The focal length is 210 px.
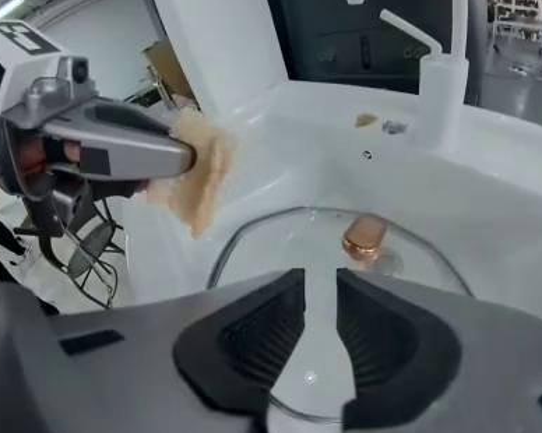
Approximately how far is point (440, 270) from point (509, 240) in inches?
4.68

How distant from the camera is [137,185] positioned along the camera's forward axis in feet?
0.533

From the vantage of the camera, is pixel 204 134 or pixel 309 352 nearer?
pixel 204 134

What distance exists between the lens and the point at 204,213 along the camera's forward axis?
0.170 metres

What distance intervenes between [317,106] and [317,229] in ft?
0.812

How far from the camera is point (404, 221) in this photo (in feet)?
1.005

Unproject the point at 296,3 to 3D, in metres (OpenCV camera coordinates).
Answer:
(0.038, -0.556, 0.378)

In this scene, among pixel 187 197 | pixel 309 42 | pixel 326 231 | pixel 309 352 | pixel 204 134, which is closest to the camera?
pixel 204 134

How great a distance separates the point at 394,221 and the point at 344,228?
9.0cm

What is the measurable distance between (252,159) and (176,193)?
26.9cm

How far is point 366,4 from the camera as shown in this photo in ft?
0.906

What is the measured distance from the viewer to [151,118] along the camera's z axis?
0.159m

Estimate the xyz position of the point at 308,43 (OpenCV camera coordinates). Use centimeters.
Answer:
(8.3, -47.5, 45.3)

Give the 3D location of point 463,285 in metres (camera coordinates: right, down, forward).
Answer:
(0.255, 0.114, 0.221)

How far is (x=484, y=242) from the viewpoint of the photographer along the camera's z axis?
0.196m

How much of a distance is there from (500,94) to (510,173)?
7.346 ft

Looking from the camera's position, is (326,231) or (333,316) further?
(326,231)

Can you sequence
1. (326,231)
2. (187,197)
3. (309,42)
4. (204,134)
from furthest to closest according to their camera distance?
(309,42) > (326,231) > (187,197) > (204,134)

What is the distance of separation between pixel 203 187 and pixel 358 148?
0.259 metres

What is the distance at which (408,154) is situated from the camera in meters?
0.235

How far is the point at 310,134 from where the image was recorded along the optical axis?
384mm

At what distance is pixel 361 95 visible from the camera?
0.327 m

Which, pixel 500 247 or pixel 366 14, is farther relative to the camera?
pixel 366 14
